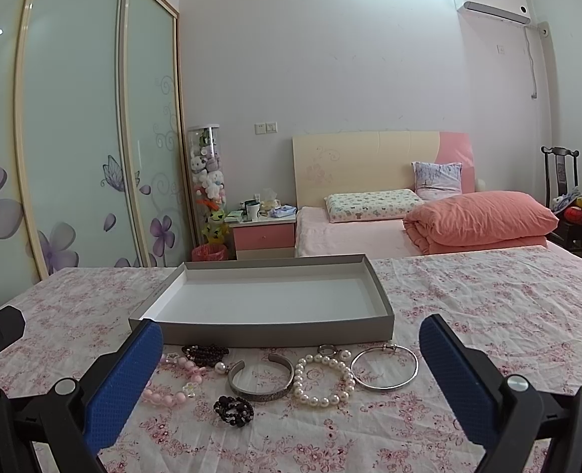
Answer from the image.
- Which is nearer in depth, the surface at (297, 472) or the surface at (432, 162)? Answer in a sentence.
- Of the surface at (297, 472) and the surface at (432, 162), the one in front from the camera's view is the surface at (297, 472).
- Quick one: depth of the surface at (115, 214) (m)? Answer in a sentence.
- The estimated depth of the surface at (115, 214) from the camera is 1.47 m.
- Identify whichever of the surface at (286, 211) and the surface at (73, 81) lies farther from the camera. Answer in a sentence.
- Seen from the camera, of the surface at (286, 211) and the surface at (73, 81) the further one is the surface at (286, 211).
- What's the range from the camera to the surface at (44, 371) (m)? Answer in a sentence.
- The camera is separated from the surface at (44, 371) by 0.27 m.
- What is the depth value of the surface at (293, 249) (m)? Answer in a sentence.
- The surface at (293, 249) has a depth from the camera of 2.20 m.
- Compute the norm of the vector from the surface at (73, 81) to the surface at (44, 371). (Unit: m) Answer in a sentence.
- Measured in 3D, the distance from the surface at (73, 81) to the surface at (44, 371) is 1.38 m.
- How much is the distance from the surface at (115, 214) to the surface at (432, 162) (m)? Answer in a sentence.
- The surface at (115, 214) and the surface at (432, 162) sit about 2.27 m from each other.
